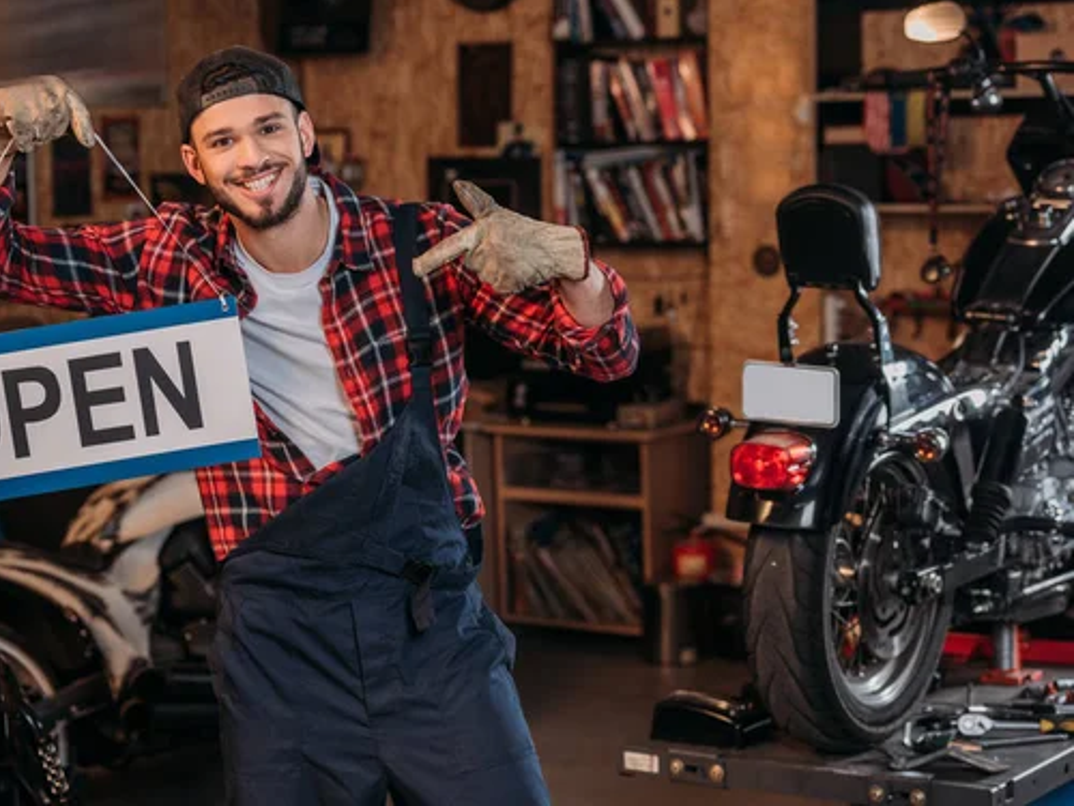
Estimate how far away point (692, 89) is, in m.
7.61
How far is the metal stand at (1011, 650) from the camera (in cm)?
509.8
